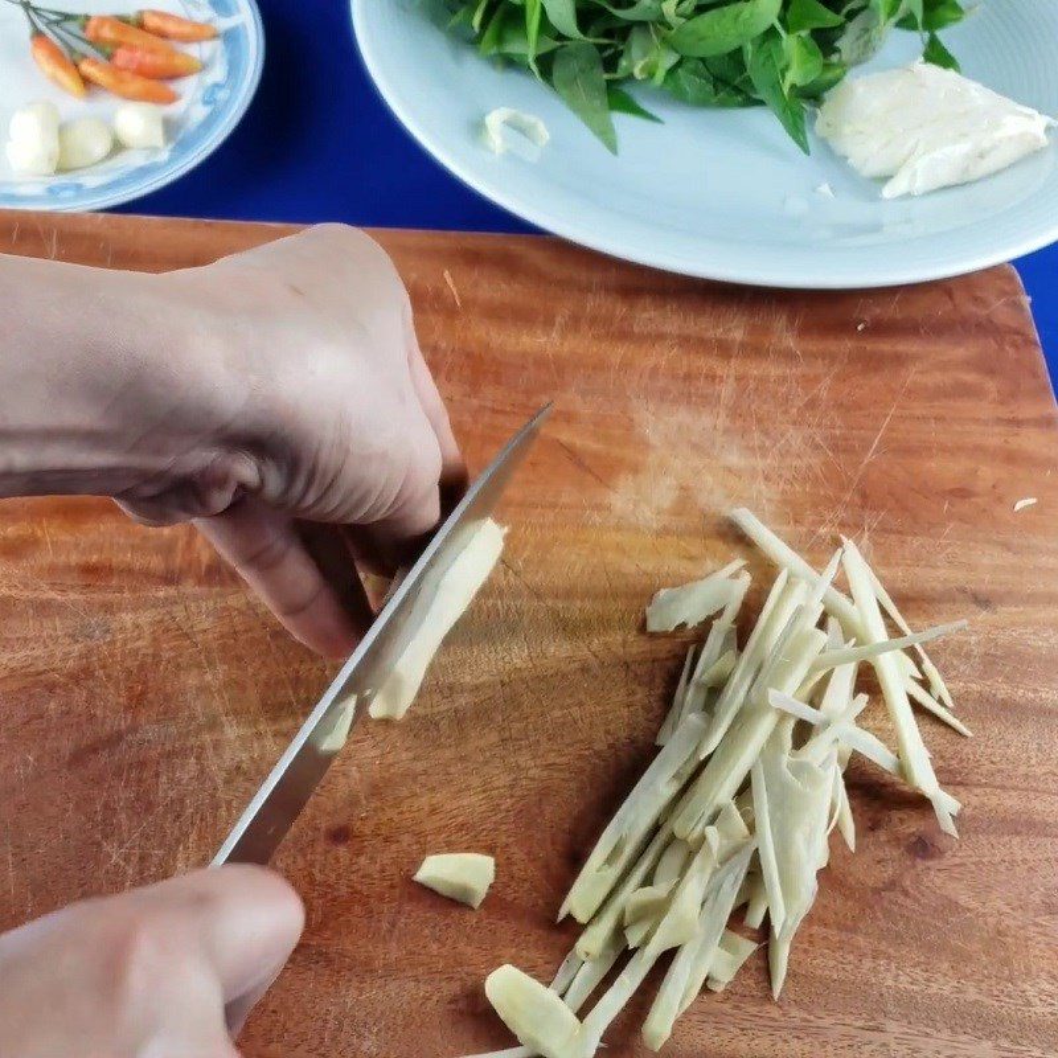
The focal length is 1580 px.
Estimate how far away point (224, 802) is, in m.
0.464
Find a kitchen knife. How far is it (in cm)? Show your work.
Location: (366, 665)
Edge pixels: (220, 864), (549, 404)
Size in pixels = sqrt((549 - 220)^2 + (864 - 404)^2) = 566 px
Actual size ≈ 15.3 cm
Depth = focal length * actual size / size in pixels = 1580 * 15.3 / 566 = 42.7 cm
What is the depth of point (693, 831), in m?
0.450
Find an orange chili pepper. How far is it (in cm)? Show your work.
Location: (126, 82)
Edge pixels: (77, 65), (176, 99)
Size in pixels = sqrt((176 - 77)^2 + (99 - 65)^2) = 105 px
Actual size ≈ 4.3 cm
Depth = focal length * actual size / size in pixels = 1580 * 4.3 / 105 = 64.7 cm
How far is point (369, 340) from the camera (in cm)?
42.9
